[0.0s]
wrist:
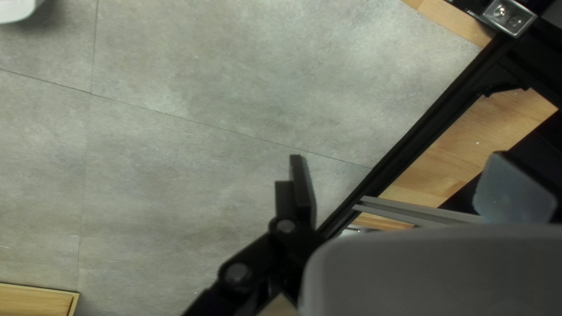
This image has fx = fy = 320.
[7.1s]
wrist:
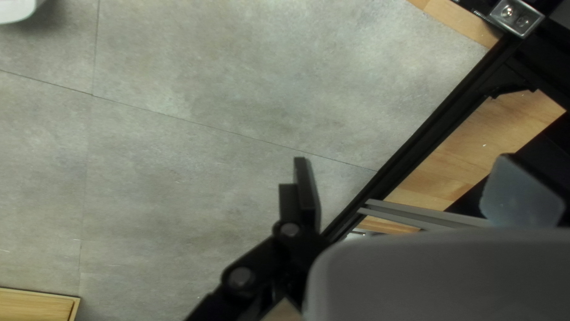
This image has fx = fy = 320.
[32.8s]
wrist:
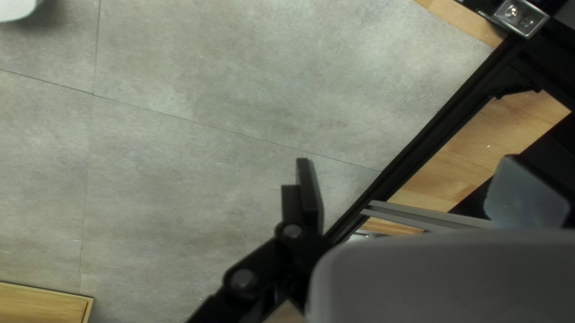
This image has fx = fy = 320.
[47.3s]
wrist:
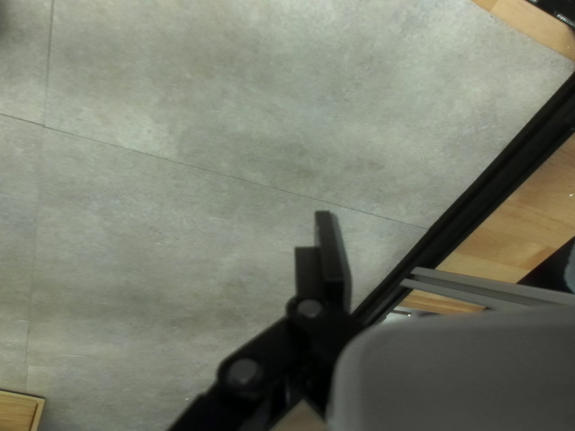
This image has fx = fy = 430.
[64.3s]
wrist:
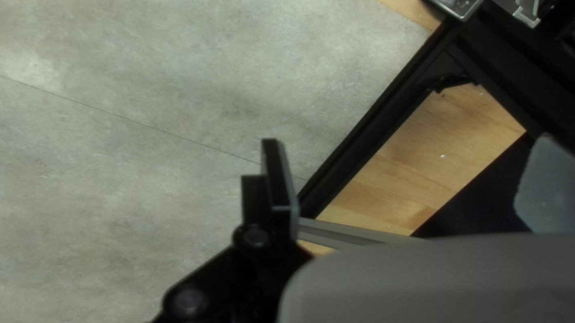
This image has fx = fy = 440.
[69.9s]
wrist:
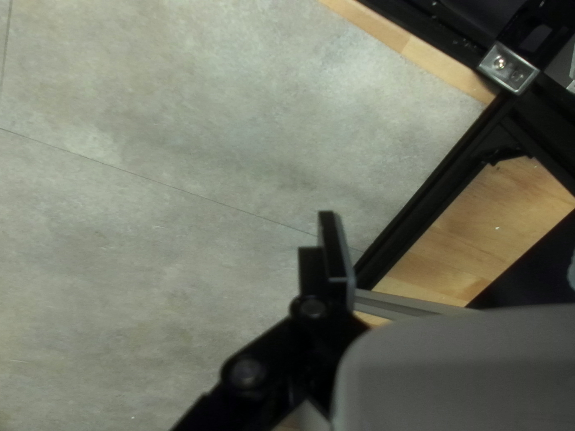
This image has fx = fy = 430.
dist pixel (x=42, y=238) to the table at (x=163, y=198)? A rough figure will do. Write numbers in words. one hundred eleven millimetres
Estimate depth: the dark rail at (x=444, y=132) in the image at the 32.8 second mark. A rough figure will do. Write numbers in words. three hundred twenty-five millimetres
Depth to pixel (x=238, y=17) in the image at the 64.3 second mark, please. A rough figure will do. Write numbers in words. two hundred ninety-two millimetres
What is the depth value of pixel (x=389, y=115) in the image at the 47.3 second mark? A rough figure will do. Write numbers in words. two hundred ninety millimetres
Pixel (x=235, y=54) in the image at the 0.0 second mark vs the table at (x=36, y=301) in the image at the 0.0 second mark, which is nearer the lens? pixel (x=235, y=54) in the image at the 0.0 second mark
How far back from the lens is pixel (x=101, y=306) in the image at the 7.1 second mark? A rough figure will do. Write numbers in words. five hundred forty millimetres
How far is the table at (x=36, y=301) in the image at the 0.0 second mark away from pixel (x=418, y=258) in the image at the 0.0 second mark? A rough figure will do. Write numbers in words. five hundred ninety-six millimetres
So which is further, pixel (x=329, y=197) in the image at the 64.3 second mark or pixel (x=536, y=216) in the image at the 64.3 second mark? pixel (x=329, y=197) in the image at the 64.3 second mark
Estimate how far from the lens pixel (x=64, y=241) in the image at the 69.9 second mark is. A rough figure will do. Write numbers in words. three hundred sixty-nine millimetres
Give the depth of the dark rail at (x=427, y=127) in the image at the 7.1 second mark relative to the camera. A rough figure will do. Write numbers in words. three hundred thirty-two millimetres
